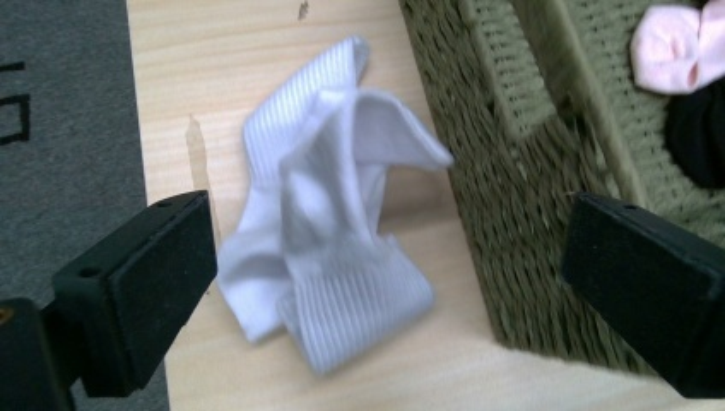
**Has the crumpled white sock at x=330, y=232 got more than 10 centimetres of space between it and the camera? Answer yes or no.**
Yes

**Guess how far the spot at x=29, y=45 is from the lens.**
90.1 centimetres

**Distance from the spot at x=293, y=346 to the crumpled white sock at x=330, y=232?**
7.0 centimetres

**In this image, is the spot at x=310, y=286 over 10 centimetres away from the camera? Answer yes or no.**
Yes

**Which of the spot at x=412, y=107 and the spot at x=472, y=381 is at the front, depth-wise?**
The spot at x=472, y=381

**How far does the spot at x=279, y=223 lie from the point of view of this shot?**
19.4 centimetres

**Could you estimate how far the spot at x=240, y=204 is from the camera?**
21.2 centimetres

